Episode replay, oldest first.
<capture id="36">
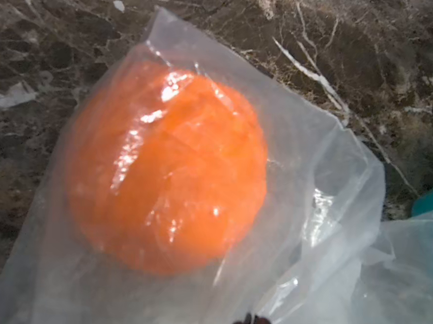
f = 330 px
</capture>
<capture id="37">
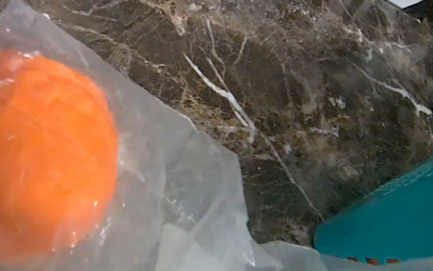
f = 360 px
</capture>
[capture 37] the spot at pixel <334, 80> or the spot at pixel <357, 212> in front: The spot at pixel <357, 212>.
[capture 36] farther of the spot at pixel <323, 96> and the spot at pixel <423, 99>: The spot at pixel <423, 99>.
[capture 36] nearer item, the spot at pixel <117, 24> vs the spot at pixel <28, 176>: The spot at pixel <28, 176>.
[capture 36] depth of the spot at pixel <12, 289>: 14 centimetres.
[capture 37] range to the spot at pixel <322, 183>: 34 centimetres.
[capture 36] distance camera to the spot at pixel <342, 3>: 27 centimetres.
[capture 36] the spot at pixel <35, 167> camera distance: 15 centimetres.
